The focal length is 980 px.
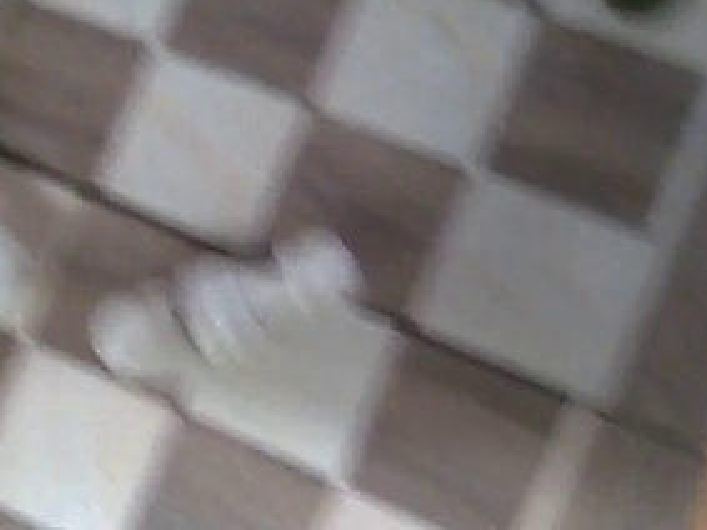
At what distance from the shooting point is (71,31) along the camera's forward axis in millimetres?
176

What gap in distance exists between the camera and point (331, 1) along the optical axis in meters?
0.173

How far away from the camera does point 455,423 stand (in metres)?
0.167

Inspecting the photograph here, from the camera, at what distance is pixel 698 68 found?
6.63 inches

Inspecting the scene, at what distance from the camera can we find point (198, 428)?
0.170m

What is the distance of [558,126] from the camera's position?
0.169 metres

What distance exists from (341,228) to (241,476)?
4.6 centimetres

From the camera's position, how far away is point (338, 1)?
17.3 cm

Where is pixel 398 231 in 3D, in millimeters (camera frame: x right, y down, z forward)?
(7, -6, 169)

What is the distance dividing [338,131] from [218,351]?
1.73 inches

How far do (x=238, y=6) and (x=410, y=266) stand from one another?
56 mm

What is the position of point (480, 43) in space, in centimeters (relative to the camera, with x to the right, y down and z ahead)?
(2.2, -3.8, 17.1)

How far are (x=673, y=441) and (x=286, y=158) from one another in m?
0.079

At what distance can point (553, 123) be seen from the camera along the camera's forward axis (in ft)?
0.555

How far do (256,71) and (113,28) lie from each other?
0.028m

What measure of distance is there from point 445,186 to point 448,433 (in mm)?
42

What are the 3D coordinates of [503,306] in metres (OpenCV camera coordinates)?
(0.025, 0.007, 0.168)

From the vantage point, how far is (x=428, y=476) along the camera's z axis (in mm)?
167
